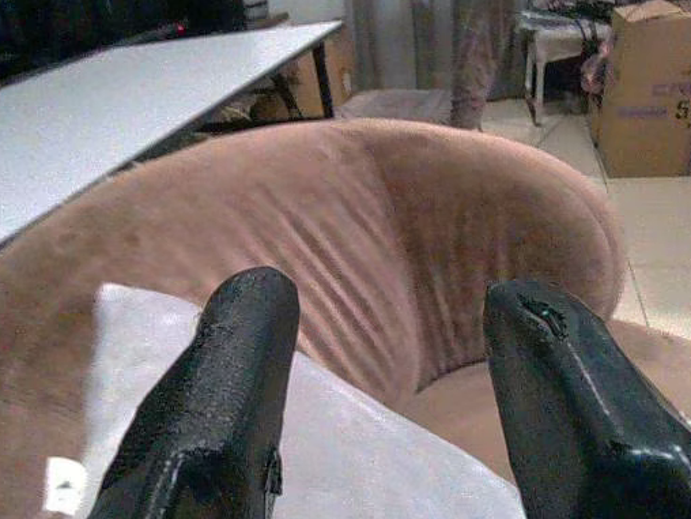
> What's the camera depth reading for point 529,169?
It's roughly 0.711 meters from the lens.
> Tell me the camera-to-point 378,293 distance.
Roughly 0.664 meters.
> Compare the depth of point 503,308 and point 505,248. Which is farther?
Point 505,248.
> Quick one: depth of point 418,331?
It's roughly 0.720 meters from the lens.
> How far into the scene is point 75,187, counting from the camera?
Depth: 0.614 meters.
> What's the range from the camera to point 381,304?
It's roughly 0.664 meters from the lens.
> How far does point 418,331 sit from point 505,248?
Around 0.155 meters.
